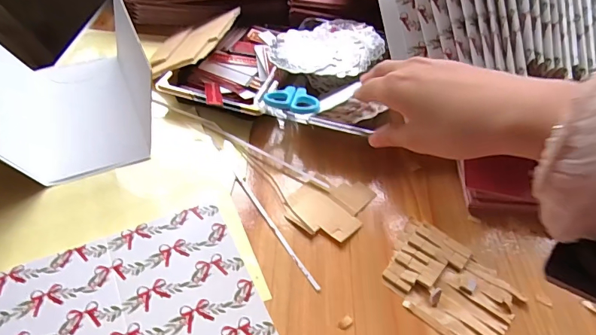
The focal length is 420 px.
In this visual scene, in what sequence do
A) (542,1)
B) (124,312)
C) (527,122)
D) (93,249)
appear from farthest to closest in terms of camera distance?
(542,1) > (93,249) > (124,312) > (527,122)

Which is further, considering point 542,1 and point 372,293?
point 542,1

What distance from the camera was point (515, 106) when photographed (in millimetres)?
201

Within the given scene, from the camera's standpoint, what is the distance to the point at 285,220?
0.33 metres

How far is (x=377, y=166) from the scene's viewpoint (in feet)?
1.25

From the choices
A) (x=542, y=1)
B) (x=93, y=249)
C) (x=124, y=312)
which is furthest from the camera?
(x=542, y=1)

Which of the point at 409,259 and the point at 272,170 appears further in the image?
the point at 272,170

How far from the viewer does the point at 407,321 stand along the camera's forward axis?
0.28 metres

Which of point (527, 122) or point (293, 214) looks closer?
point (527, 122)

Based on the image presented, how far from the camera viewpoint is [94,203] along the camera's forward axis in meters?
0.33

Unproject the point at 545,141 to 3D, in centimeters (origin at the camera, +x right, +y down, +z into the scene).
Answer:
(10.9, -1.1, 19.2)

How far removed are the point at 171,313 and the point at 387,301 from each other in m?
0.14

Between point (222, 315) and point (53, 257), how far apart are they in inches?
5.12

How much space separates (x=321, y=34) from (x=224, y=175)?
19.4 centimetres

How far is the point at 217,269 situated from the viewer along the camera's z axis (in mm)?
296

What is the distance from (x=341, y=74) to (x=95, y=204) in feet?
0.82

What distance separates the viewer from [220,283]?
11.37 inches

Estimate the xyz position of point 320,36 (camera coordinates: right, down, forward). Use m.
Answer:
(0.024, -0.137, 0.442)

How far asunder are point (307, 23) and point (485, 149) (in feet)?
1.03

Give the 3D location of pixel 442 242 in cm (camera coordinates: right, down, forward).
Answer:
(10.8, 5.6, 32.2)

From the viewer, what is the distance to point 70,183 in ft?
1.12

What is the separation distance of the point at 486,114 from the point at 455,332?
14.9 cm

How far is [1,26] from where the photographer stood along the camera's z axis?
0.70 m
